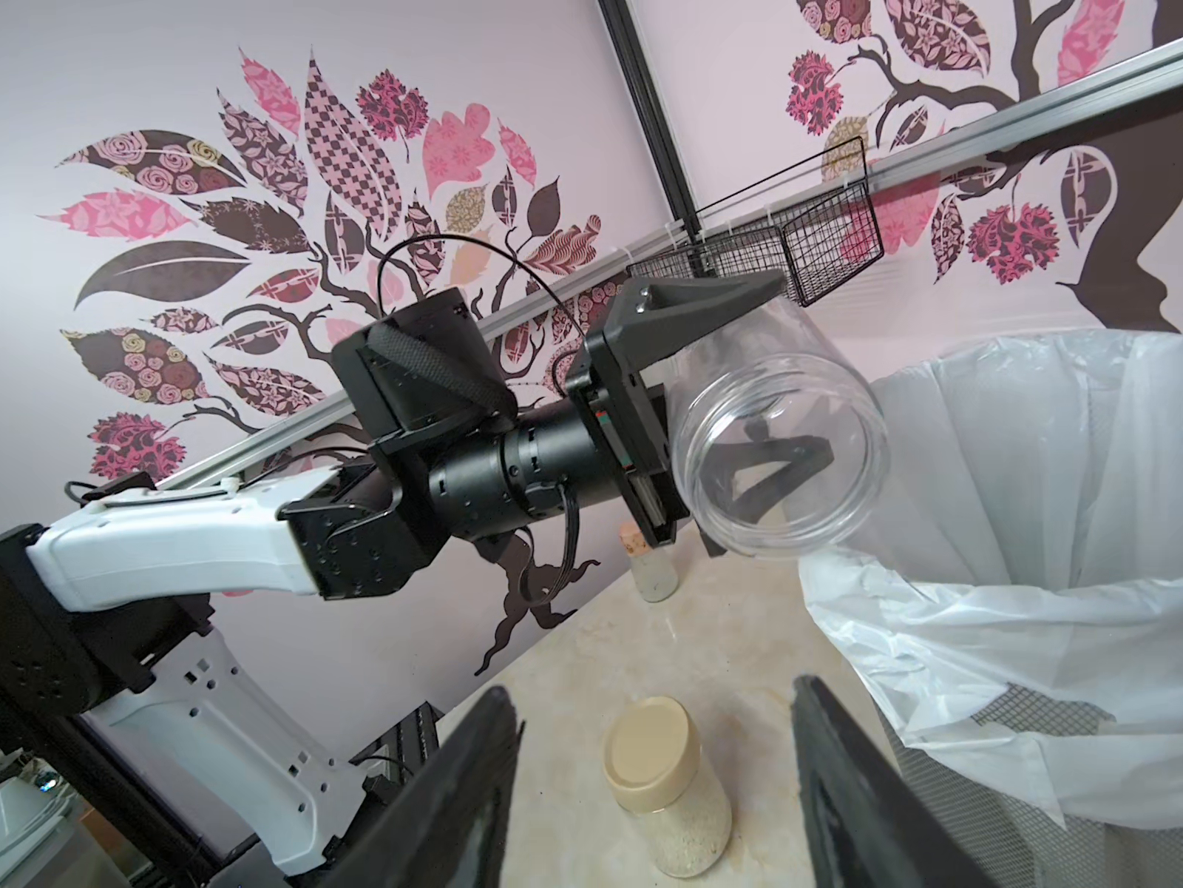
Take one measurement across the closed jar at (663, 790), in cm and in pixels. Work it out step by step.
Physical size ≈ 7.8 cm
Edge pixels: (623, 809), (711, 768)
Size in the image = √((711 − 623)² + (809 − 768)²) = 97 px
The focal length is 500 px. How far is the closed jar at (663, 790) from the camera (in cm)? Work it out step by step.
Distance = focal length × physical size / size in the image = 500 × 7.8 / 97 = 40.2 cm
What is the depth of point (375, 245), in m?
0.678
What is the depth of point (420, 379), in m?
0.232
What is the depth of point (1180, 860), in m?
0.254
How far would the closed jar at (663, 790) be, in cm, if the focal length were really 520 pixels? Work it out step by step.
Distance = focal length × physical size / size in the image = 520 × 7.8 / 97 = 41.8 cm
